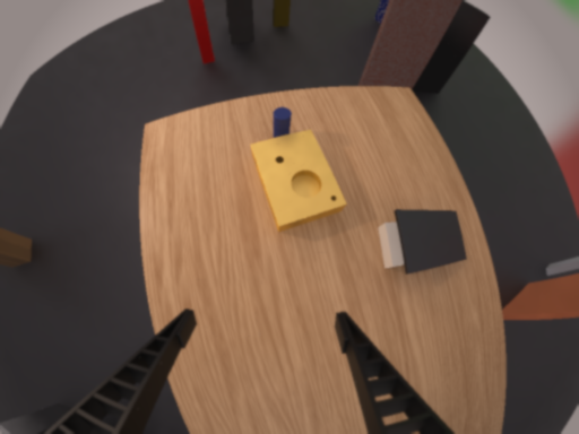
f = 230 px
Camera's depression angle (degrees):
72°
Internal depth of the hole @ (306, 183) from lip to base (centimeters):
1.6 cm
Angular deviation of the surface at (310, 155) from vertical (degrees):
90°
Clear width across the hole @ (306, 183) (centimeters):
4.5 cm
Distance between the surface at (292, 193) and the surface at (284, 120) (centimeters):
11.8 cm
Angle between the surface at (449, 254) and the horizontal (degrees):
12°
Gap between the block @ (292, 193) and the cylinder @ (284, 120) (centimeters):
0.9 cm
